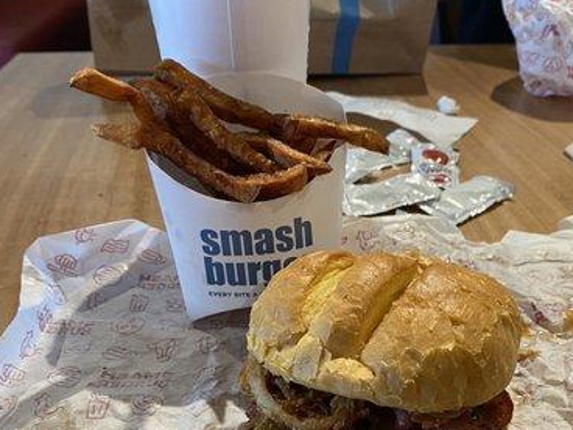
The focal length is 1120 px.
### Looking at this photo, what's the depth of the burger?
~43.7 centimetres.

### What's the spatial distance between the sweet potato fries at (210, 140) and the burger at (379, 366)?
~13.8 centimetres.

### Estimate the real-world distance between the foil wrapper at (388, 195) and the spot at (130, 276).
~16.4 centimetres.

